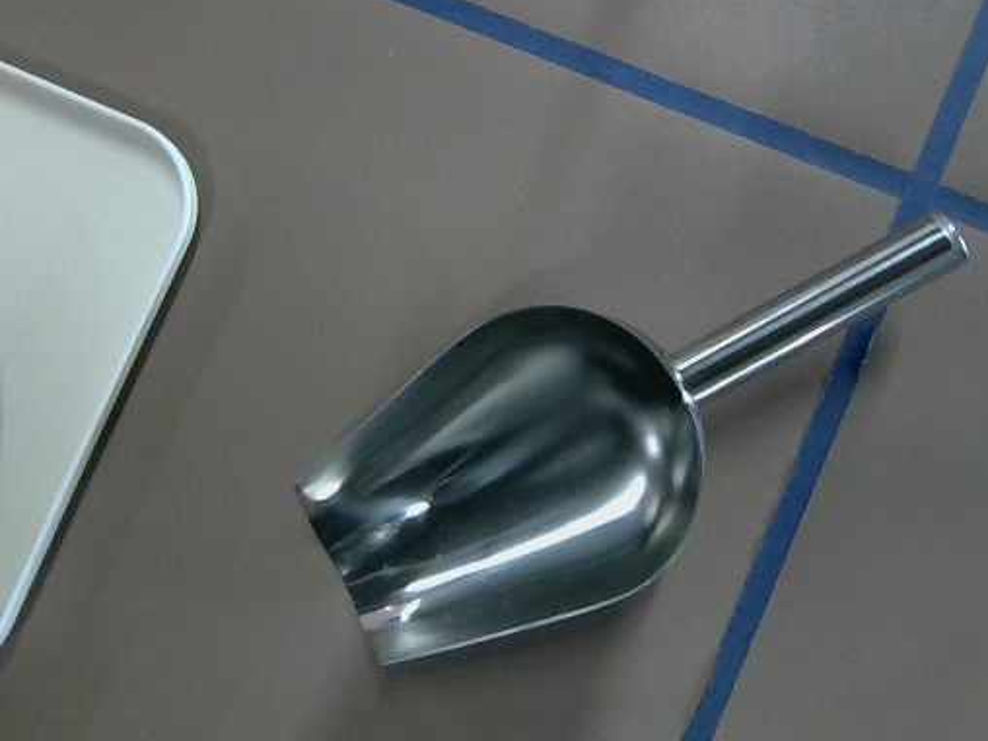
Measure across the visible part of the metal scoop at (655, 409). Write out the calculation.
True size ≈ 23.9 cm
Edge pixels: (337, 569), (965, 255)
Size in pixels = √((965 − 337)² + (569 − 255)²) = 702 px
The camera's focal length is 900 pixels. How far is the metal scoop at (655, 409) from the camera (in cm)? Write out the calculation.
Depth = focal length × true size ÷ size in pixels = 900 × 23.9 ÷ 702 = 30.6 cm
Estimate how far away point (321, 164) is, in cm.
34.1
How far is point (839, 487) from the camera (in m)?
0.318
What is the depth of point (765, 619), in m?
0.316
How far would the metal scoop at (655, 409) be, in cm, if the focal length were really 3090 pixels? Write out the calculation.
Depth = focal length × true size ÷ size in pixels = 3090 × 23.9 ÷ 702 = 105.2 cm
